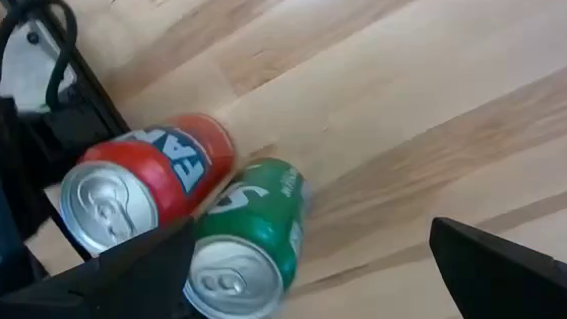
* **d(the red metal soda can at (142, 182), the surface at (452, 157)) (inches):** 8.5
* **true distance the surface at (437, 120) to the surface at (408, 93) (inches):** 1.1
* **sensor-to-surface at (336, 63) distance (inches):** 9.5
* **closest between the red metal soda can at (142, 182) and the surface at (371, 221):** red metal soda can at (142, 182)
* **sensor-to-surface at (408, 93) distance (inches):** 9.4
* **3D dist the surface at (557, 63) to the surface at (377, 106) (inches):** 4.6
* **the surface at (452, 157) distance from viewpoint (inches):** 9.7
